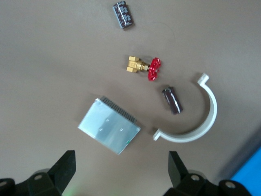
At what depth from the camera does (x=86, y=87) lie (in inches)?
16.11

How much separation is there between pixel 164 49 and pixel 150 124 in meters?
0.192

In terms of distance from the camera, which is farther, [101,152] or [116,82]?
[101,152]

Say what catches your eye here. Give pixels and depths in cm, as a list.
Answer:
- dark brown capacitor [171,100]: 37.1 cm

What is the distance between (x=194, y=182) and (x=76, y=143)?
1.390 ft

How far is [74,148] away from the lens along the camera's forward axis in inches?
18.55

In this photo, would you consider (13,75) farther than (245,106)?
Yes

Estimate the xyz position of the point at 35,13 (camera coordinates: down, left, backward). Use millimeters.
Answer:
(-204, 227, -369)

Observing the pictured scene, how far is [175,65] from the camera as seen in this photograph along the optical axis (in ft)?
1.202

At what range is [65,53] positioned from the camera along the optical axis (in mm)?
389

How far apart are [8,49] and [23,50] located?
0.139ft

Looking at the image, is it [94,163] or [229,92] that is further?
[94,163]

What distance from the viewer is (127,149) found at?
17.74 inches

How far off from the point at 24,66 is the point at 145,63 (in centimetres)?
31.6

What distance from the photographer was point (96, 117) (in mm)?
390

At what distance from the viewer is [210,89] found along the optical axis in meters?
0.373

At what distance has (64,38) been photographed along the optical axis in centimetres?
37.9

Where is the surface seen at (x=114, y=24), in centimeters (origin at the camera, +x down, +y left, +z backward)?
(-17.1, 3.9, -35.7)
